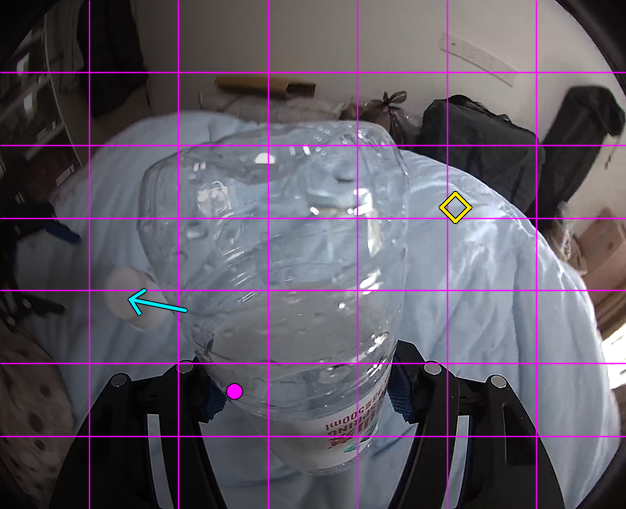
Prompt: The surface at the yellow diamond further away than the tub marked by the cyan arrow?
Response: yes

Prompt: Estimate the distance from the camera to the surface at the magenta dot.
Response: 65 mm

